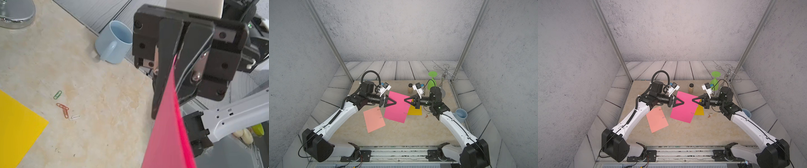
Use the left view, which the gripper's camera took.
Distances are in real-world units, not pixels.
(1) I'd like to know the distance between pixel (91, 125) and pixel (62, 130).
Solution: 0.070m
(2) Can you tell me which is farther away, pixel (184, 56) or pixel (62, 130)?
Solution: Pixel (62, 130)
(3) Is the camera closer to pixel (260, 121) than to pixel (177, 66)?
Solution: No
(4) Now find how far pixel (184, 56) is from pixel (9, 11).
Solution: 0.491m
